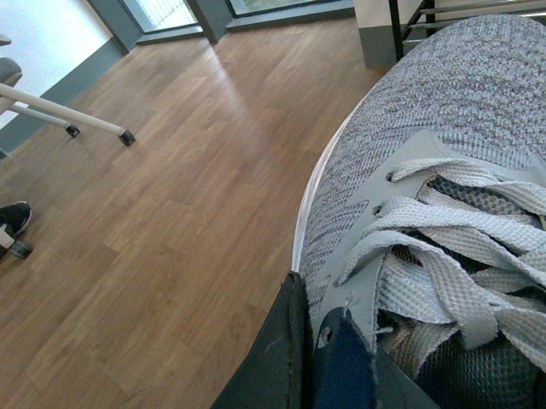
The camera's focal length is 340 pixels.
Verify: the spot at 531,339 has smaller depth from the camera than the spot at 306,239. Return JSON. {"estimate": true}
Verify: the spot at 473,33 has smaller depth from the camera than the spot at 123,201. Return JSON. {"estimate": true}
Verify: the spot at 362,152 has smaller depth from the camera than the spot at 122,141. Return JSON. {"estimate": true}
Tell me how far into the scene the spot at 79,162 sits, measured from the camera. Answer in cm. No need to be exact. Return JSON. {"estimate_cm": 151}
